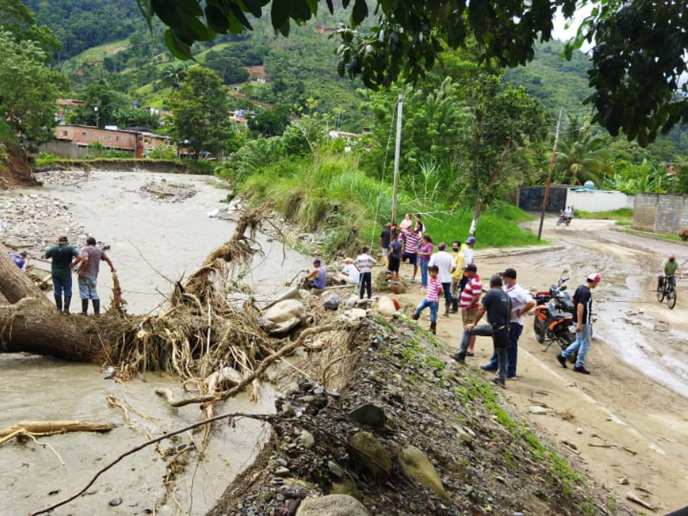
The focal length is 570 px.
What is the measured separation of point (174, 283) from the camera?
824cm

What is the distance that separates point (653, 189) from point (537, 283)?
30.5 meters

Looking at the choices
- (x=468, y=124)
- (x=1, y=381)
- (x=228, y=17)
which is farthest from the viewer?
(x=468, y=124)

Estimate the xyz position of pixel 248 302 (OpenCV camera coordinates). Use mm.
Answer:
(-1486, 690, 8859)

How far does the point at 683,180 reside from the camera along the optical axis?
1422 inches

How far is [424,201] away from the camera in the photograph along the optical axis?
21824mm

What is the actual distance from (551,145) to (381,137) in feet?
75.3

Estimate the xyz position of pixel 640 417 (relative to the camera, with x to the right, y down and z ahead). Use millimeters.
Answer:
(3613, 1943, 7125)

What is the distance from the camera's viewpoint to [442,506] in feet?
11.8

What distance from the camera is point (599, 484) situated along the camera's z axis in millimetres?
5324

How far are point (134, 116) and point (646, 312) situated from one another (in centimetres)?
7154

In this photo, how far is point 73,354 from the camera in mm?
7579

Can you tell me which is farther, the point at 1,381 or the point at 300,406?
the point at 1,381

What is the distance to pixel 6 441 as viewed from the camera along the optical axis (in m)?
5.32

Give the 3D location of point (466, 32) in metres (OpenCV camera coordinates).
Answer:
(0.85, -1.57, 4.01)

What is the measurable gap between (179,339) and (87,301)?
2.81 m

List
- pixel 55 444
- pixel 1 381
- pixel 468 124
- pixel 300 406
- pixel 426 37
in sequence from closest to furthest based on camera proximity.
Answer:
pixel 426 37
pixel 300 406
pixel 55 444
pixel 1 381
pixel 468 124

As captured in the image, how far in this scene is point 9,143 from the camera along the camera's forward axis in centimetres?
3274

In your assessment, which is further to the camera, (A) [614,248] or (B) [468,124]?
(A) [614,248]

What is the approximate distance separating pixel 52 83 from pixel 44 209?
19.0 meters

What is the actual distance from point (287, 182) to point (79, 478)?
20.1m

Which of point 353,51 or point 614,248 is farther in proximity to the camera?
point 614,248

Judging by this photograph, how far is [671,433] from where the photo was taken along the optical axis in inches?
264
